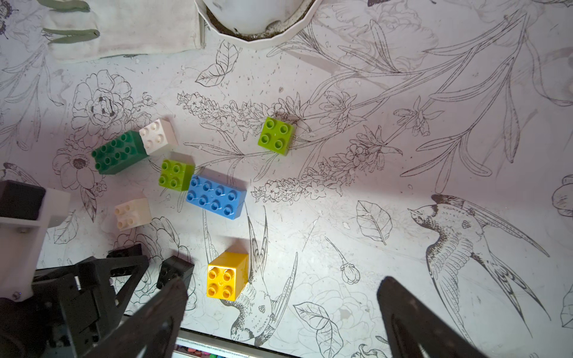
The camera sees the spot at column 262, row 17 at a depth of 21 cm.
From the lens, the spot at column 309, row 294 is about 23 cm away.
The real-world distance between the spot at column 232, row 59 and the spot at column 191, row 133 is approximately 10 cm.
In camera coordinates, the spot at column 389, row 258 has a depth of 21 cm.
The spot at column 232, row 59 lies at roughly 25 cm from the camera.
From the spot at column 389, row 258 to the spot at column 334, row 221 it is 7 cm.
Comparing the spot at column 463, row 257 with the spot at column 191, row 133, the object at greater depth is the spot at column 191, row 133.
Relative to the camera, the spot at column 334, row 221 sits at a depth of 23 cm.
